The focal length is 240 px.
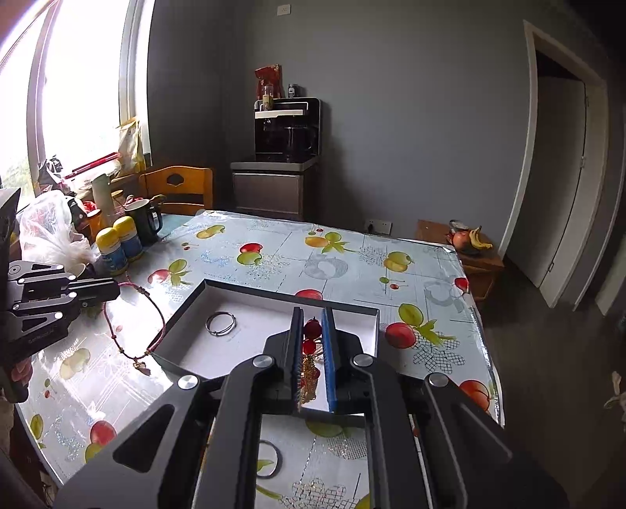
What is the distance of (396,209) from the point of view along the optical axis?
139.5cm

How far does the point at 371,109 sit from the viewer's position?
1.133m

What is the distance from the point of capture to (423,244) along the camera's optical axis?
23.31 inches

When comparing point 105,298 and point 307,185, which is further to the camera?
point 307,185

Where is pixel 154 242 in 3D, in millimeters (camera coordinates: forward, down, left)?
(577, -39, 438)

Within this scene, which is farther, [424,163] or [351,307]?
[424,163]

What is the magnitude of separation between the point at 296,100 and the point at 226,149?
0.623m

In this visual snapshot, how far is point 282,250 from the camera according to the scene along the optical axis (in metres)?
0.551

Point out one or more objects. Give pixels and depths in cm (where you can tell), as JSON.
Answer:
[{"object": "tablecloth", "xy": [274, 255], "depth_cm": 53.6}, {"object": "pink cord bracelet", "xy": [133, 313]}, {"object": "silver bangle", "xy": [221, 323]}, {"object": "black hair tie", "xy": [270, 458]}]

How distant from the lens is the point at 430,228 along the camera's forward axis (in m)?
1.264

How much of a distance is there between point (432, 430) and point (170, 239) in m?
0.701

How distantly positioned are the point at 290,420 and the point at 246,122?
1.605 m

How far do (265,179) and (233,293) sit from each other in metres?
0.882

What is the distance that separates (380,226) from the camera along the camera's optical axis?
1.485 metres

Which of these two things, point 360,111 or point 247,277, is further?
point 360,111

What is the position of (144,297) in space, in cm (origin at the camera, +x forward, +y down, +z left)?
(39.8, 8.2, 33.5)

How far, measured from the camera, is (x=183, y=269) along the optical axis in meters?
0.483

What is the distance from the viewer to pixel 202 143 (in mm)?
1296
